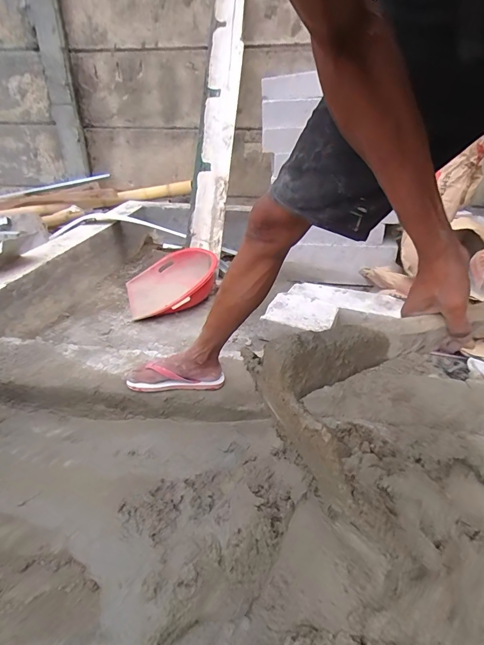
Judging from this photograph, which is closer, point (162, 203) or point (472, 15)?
point (472, 15)

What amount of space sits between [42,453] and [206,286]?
0.822m

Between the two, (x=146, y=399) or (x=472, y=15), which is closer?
(x=472, y=15)

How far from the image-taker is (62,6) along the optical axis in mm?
2054

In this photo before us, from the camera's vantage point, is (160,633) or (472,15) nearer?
(472,15)

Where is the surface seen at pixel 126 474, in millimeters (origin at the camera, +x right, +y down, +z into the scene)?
(-257, 339, 803)

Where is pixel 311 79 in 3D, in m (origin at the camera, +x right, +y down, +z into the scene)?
(0.293, -1.030, 1.585)

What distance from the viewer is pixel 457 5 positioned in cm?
36.8

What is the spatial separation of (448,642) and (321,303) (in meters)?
0.971

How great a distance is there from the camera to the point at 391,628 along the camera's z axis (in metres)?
0.497

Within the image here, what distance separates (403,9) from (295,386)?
400mm

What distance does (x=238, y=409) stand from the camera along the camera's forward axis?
0.883 metres

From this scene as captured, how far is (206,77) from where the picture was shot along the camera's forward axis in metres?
1.788

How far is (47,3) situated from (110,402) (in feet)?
7.967

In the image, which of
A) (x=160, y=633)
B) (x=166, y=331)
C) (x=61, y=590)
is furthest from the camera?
(x=166, y=331)

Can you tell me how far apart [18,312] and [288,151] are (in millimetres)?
1176

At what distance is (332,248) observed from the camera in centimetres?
164.6

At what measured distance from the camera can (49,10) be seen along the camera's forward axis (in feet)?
6.827

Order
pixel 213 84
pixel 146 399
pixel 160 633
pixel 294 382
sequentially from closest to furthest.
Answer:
pixel 294 382 < pixel 160 633 < pixel 146 399 < pixel 213 84

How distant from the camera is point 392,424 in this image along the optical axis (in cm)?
83.4

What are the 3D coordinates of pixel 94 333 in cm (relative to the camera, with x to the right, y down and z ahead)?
(-53.1, 3.9, 130.6)

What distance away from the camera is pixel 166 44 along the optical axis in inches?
81.42

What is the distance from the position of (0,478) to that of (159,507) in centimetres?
38.7
